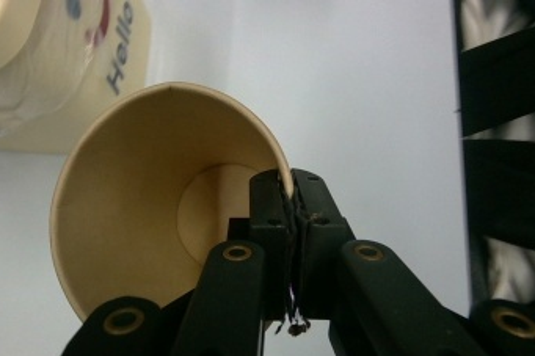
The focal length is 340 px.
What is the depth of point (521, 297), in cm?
24.9
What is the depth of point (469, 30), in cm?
30.2
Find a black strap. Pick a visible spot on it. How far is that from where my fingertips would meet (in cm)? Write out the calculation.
Where the fingertips would meet: at (280, 211), depth ≈ 11.4 cm
Black strap: at (521, 195), depth ≈ 24.4 cm
Ahead = object depth - fingertip depth = 24.4 - 11.4 = 13.0 cm
Right of the fingertips ≈ 18.6 cm
Down from the fingertips ≈ -0.3 cm
Straight-line distance = √(ahead² + right² + down²) = √(13.0² + 18.6² + (-0.3)²) = 22.7 cm
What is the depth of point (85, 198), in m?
0.122
